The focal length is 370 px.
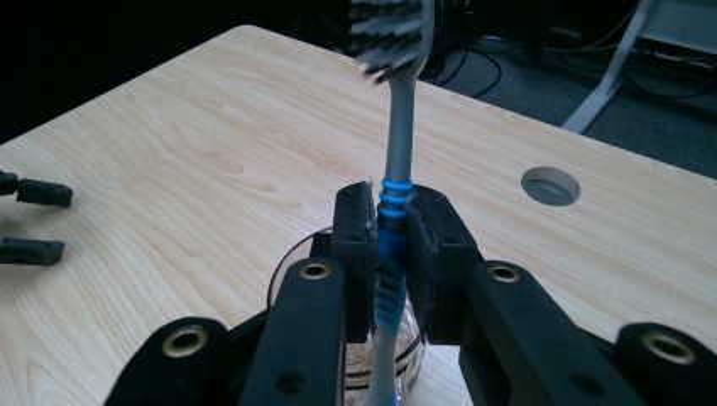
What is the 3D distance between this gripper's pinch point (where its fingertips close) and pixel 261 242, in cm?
22.6

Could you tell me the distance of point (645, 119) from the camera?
4.419 feet

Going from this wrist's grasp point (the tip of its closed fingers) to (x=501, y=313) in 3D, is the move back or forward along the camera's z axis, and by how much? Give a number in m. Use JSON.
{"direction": "back", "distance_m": 0.051}

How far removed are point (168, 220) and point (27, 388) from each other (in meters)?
0.153

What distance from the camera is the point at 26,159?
0.430 meters

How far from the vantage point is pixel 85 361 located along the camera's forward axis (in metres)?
0.262

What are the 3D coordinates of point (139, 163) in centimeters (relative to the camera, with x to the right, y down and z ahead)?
(-24.2, -4.5, 40.6)

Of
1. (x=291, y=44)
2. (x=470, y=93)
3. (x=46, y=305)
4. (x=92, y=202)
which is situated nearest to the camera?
(x=46, y=305)

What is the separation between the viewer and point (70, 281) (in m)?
0.310

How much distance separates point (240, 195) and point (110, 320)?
0.147 meters

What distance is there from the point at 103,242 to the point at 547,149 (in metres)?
0.431

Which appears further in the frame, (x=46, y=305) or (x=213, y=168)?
(x=213, y=168)

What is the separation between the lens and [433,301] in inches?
3.16

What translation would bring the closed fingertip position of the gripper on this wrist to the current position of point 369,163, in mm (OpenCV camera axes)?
(4, -49, 260)

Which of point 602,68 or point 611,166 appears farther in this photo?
point 602,68

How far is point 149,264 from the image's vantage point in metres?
0.313

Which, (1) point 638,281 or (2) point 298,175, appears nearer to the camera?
(1) point 638,281

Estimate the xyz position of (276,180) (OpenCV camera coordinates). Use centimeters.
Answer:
(-8.0, -2.4, 36.8)

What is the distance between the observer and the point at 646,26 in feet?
4.094

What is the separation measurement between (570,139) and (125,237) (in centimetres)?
44.1

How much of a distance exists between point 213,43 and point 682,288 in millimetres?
654

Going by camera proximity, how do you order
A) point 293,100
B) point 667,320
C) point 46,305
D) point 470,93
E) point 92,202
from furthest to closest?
point 470,93 → point 293,100 → point 92,202 → point 46,305 → point 667,320

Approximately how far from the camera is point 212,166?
39.1 cm

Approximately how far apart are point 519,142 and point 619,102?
1.397m

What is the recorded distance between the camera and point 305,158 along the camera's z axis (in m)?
0.386

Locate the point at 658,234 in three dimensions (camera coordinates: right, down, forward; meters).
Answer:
(0.240, 0.024, 0.289)

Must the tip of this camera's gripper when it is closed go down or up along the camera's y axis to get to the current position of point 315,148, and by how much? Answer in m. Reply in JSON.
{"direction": "up", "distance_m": 0.068}
